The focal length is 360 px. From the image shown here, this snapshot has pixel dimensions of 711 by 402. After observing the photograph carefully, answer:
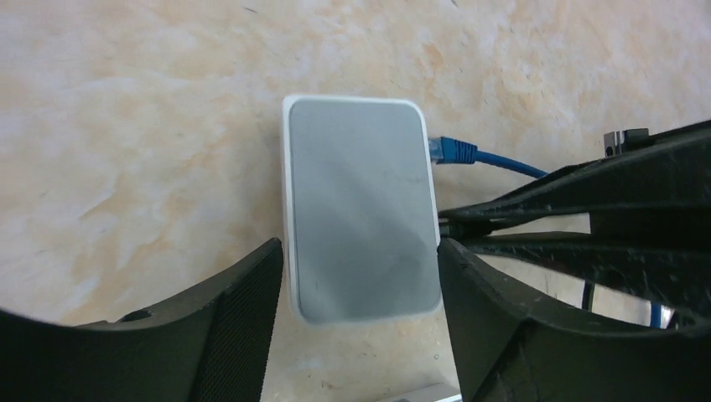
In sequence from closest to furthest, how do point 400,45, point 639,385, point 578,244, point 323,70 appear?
point 639,385 < point 578,244 < point 323,70 < point 400,45

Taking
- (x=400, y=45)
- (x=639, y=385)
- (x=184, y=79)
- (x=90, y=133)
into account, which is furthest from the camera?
(x=400, y=45)

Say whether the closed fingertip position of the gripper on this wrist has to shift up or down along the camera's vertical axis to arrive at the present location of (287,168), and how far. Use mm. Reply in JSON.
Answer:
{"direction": "up", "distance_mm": 33}

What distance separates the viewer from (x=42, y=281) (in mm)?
150

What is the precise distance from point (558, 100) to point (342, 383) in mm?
270

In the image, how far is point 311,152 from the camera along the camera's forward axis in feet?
0.52

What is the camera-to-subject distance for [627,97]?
1.088 feet

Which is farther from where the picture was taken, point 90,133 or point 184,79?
point 184,79

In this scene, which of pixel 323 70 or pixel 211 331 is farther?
pixel 323 70

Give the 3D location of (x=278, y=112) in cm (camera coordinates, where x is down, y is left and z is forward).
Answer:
(-5.0, 4.7, 20.5)

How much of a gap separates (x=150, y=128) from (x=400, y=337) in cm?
17.0

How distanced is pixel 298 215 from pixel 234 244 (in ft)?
0.16

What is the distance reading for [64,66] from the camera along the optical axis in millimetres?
171

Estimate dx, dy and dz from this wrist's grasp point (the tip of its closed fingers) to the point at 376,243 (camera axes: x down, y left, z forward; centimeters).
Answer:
(-0.1, -0.6, 1.0)

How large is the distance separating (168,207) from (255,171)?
0.04m

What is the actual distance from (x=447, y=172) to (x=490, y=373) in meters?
0.16

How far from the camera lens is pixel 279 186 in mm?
196

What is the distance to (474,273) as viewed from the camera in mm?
105

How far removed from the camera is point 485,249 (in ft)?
0.56

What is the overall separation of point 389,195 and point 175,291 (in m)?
0.11

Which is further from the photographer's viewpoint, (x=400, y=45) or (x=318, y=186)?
(x=400, y=45)

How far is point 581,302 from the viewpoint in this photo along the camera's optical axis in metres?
0.26

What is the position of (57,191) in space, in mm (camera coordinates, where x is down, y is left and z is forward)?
(-4, 135, 159)

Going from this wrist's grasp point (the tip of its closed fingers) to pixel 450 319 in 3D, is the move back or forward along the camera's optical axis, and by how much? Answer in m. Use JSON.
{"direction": "back", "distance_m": 0.021}

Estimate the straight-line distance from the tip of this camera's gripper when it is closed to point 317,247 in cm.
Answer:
1.9

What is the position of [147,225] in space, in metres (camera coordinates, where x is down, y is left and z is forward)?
(0.012, 0.100, 0.169)

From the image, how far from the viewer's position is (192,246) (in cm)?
17.3
